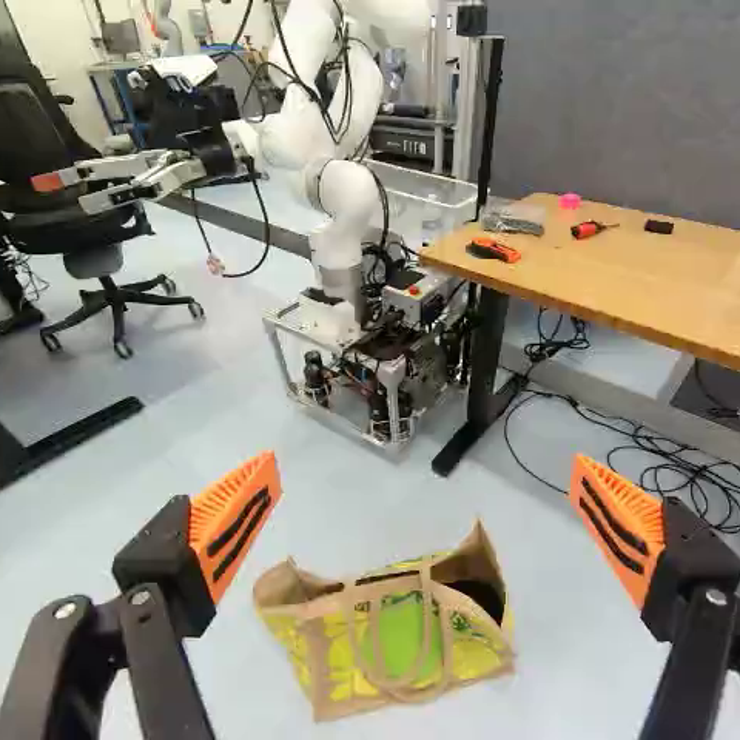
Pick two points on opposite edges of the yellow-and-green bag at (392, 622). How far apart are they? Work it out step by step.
Physical span ≈ 46.2 cm
Edge pixels: (282, 646), (508, 599)
Span in the image = √((508 - 282)² + (646 - 599)²) = 231 px
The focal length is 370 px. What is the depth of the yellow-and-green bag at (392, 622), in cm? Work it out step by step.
Depth = focal length × physical span / span in the image = 370 × 46.2 / 231 = 74.0 cm
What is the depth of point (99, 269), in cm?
159.6
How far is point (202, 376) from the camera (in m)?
1.578
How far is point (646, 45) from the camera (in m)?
0.871
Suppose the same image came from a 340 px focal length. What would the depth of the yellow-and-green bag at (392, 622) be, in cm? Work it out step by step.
Depth = focal length × physical span / span in the image = 340 × 46.2 / 231 = 68.0 cm
